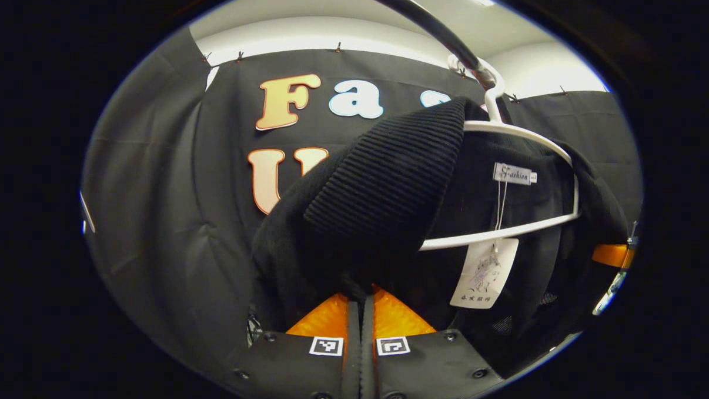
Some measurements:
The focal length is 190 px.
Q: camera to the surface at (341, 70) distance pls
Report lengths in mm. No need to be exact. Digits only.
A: 783
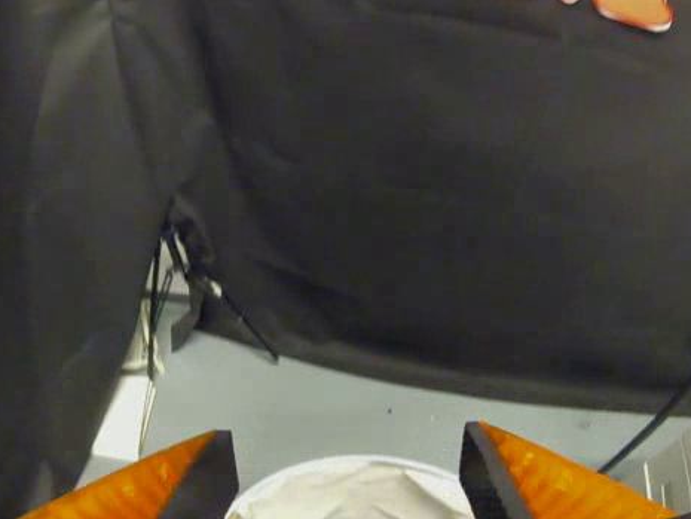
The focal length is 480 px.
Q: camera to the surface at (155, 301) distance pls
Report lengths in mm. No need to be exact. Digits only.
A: 1189
